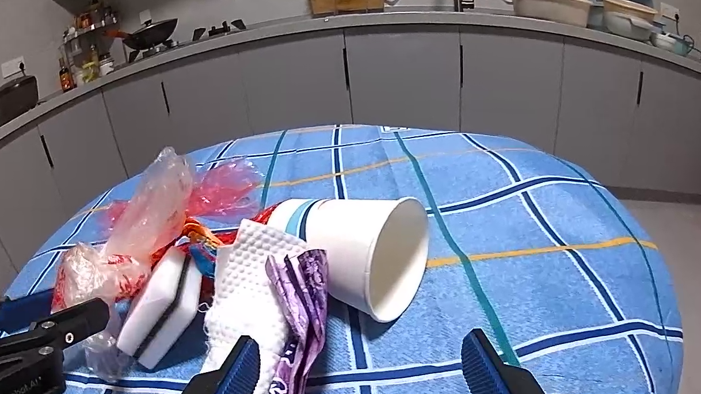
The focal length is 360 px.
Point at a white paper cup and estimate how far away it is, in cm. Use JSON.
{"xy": [375, 241], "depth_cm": 17.0}
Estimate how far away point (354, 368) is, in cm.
17.9
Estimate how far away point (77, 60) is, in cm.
148.3
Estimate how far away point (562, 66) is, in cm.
108.6
